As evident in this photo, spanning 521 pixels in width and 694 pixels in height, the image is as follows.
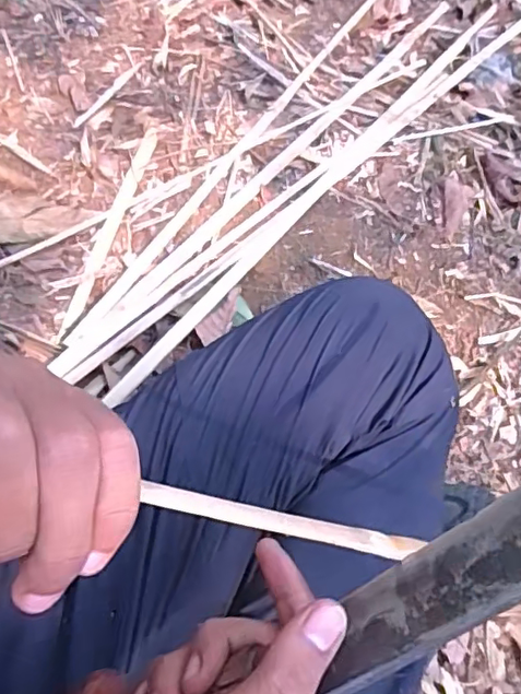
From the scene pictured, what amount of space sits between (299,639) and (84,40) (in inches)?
33.51

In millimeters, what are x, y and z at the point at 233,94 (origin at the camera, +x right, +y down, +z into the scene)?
(-33, -336, 783)

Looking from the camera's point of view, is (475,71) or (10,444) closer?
(10,444)

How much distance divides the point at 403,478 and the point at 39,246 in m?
0.483

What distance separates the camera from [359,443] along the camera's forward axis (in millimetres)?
392

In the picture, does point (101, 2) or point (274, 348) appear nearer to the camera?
point (274, 348)

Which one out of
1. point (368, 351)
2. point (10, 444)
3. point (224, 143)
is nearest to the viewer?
point (10, 444)

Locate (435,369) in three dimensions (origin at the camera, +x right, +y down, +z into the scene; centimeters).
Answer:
(11.9, 1.3, 40.4)

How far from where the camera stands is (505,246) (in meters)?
0.682

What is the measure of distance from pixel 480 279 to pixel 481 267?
17 mm

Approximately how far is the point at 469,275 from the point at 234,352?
1.168 feet

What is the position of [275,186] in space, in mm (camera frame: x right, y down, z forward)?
(21, -194, 711)

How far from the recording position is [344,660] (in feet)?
0.766

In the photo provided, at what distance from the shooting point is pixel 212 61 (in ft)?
2.637

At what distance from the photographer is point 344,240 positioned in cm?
67.9

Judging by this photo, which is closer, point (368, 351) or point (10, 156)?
point (368, 351)

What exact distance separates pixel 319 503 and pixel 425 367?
112 millimetres

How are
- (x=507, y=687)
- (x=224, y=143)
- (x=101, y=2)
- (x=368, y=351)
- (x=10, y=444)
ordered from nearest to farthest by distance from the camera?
(x=10, y=444), (x=368, y=351), (x=507, y=687), (x=224, y=143), (x=101, y=2)

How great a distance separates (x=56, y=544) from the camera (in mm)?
174

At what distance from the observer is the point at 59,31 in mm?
847

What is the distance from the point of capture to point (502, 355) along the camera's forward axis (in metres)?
0.624

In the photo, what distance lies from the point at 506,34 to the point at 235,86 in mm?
412

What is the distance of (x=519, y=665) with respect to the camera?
517 millimetres
